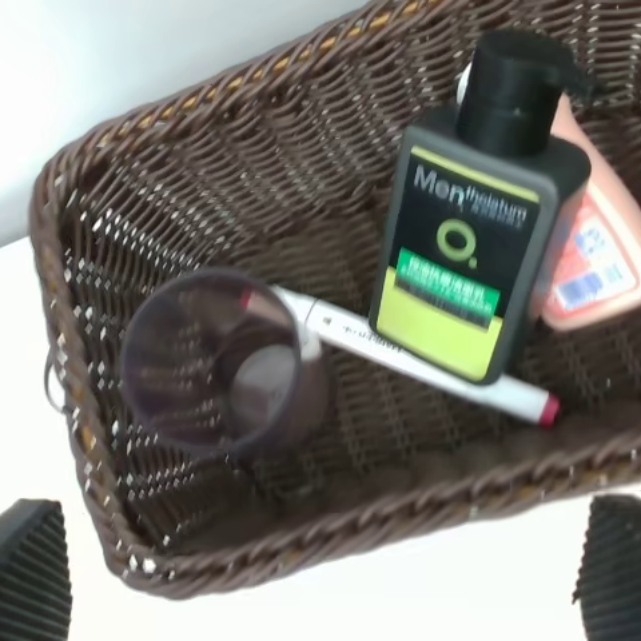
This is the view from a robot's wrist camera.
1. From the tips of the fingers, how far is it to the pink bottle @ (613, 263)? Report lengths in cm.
My estimate: 23.1 centimetres.
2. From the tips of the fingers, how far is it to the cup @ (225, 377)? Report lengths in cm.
My estimate: 28.0 centimetres.
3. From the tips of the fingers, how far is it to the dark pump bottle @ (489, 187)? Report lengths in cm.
My estimate: 19.3 centimetres.
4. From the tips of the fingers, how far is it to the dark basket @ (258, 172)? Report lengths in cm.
My estimate: 27.1 centimetres.
